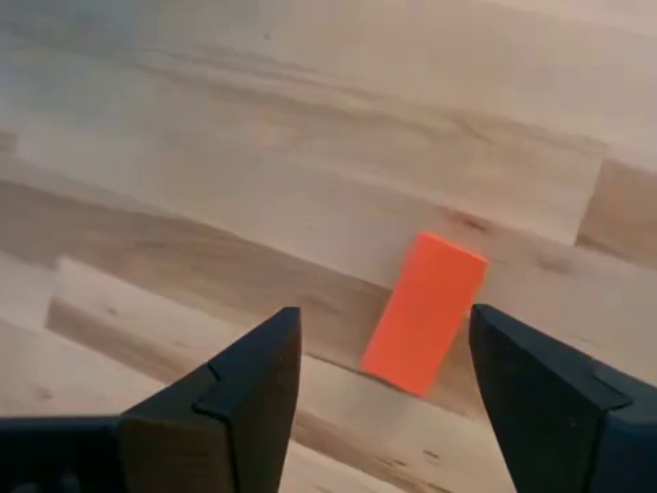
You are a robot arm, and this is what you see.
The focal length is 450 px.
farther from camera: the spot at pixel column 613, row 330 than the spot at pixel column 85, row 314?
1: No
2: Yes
1: No
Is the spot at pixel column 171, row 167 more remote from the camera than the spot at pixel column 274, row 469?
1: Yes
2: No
1: Yes
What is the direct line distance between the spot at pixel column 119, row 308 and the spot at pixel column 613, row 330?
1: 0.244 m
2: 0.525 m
1: 0.244 m
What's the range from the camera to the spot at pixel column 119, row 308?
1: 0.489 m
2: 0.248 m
2: 0.248 m
